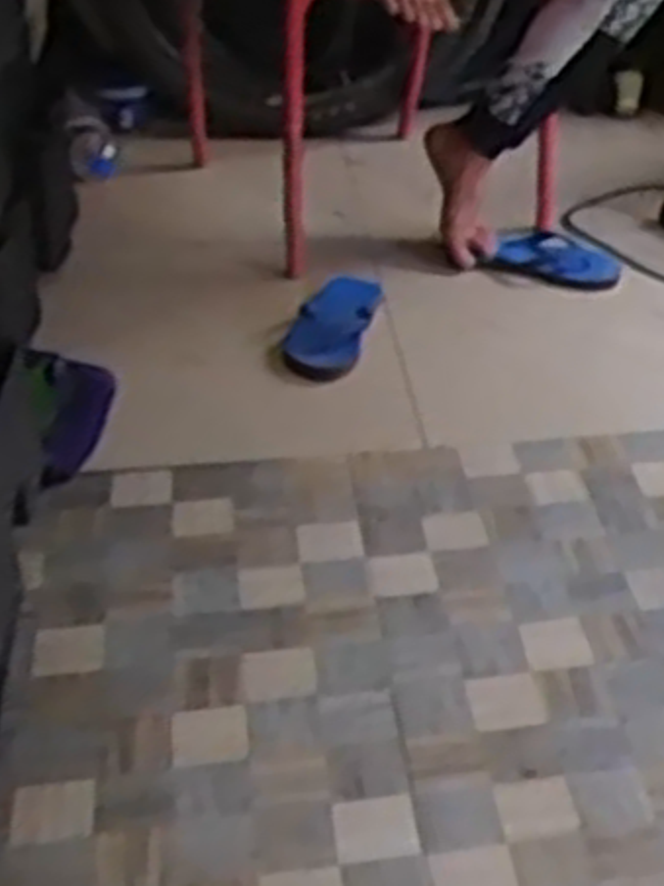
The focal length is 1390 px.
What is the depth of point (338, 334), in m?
1.925
